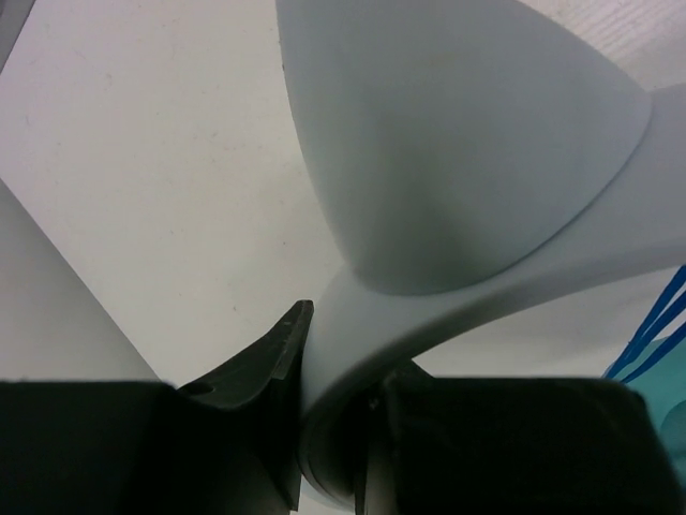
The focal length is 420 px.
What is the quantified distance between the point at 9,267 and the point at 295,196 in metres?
0.440

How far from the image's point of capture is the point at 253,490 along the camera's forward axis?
0.066 metres

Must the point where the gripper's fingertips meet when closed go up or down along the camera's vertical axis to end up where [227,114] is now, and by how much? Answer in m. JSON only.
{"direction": "up", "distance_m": 0.130}

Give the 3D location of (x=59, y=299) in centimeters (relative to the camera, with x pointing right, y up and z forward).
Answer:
(-38.1, -4.9, 55.2)

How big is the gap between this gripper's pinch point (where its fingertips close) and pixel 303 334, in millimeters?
38

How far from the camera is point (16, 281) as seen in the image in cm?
52.5

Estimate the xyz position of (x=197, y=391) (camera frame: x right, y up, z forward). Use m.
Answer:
(-0.026, -0.022, 0.073)

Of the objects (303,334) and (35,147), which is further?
(35,147)

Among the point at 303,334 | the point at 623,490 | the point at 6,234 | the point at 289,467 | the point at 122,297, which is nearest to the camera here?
the point at 623,490

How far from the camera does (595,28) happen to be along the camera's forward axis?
214 mm

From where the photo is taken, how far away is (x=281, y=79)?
0.950 ft

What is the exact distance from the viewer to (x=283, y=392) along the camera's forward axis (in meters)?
0.080

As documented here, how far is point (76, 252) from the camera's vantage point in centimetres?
46.0

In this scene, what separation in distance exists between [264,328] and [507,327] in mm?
216

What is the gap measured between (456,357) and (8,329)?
0.521 metres

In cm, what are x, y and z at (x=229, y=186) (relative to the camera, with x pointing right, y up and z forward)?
(-9.5, 6.3, 34.3)

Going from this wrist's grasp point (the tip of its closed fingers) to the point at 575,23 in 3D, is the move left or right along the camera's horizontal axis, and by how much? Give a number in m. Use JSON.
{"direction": "right", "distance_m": 0.125}

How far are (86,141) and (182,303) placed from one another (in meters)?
0.176

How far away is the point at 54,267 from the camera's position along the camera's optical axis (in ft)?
1.839

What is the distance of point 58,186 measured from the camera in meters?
0.426

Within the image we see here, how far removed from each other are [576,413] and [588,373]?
1.012 ft

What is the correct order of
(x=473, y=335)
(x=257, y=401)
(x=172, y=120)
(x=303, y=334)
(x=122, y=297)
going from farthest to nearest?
(x=122, y=297) > (x=172, y=120) > (x=473, y=335) > (x=303, y=334) > (x=257, y=401)

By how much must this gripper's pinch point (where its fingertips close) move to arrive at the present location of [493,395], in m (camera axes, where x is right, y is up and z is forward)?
(0.018, 0.006, -0.116)

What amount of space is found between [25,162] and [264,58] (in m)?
0.316

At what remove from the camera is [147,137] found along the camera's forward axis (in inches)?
14.01

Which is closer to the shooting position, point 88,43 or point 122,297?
point 88,43

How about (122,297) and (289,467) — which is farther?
(122,297)
